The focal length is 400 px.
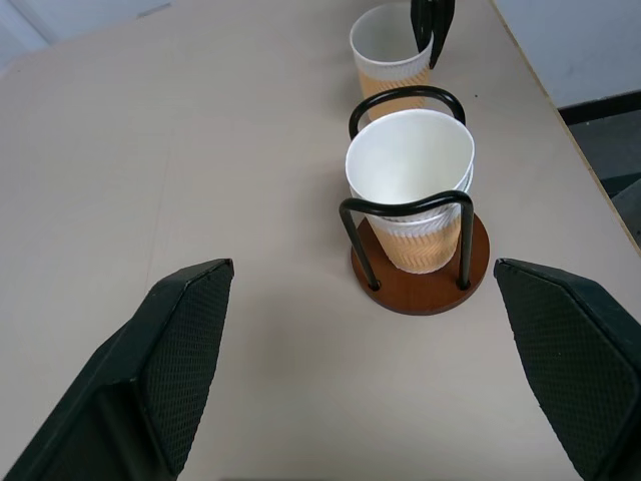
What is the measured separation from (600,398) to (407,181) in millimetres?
218

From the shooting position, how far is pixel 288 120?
0.41 metres

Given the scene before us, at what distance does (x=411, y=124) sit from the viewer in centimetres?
24.1

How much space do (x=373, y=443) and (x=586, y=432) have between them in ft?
0.68

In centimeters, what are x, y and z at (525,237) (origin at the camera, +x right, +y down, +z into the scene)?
(15.2, -0.3, 29.2)

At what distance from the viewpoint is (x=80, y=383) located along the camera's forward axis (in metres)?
0.06

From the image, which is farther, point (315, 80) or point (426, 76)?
point (315, 80)

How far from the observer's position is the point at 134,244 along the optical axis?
1.282ft

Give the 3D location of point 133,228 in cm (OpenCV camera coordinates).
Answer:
(-19.1, -1.3, 40.1)

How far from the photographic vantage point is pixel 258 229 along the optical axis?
357 millimetres

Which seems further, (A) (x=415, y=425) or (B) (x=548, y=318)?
(A) (x=415, y=425)

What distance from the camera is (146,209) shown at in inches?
16.10

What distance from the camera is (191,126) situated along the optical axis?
0.45m

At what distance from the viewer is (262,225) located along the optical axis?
358 mm

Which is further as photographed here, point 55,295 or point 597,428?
point 55,295

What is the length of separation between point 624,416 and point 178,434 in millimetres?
74

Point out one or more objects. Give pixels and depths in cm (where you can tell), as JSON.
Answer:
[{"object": "nested paper cups", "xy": [411, 191], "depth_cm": 27.6}, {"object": "wire cup holder", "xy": [421, 296]}]

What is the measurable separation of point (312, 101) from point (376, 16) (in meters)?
0.11
